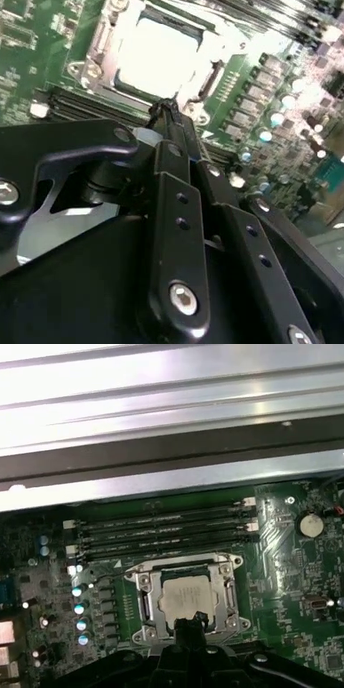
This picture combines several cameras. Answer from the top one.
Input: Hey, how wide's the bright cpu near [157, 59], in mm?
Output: Approx. 48 millimetres.
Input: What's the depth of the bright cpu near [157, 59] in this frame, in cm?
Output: Approx. 22.3 centimetres.
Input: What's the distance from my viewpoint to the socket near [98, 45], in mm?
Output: Approx. 221 millimetres.
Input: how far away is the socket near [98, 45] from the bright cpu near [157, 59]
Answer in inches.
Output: Approx. 1.5 inches.
